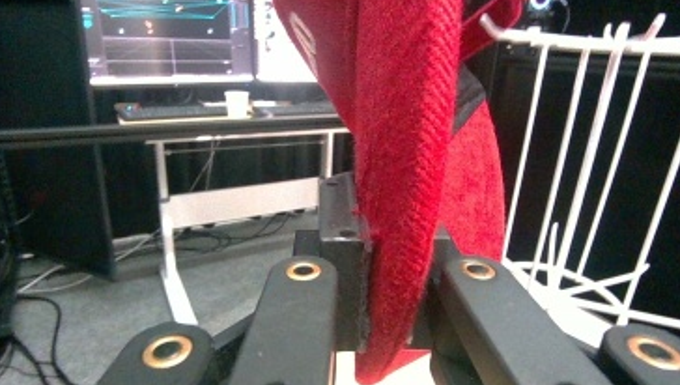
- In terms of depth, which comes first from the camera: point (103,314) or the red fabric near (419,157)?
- the red fabric near (419,157)
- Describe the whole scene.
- A dark gripper is holding a piece of red textured fabric in the foreground, with a white wire rack to the right. Behind it is a desk with lit screens, a keyboard and a small white cup, and cables lie on the grey floor.
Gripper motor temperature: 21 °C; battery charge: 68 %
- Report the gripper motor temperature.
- The gripper motor temperature is 21 °C.
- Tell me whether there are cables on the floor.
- Yes, there are.
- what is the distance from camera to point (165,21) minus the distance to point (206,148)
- around -48 centimeters
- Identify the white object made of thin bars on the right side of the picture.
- It is a white wire rack.
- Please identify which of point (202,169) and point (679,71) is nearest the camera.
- point (679,71)
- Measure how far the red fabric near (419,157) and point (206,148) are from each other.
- around 192 centimeters
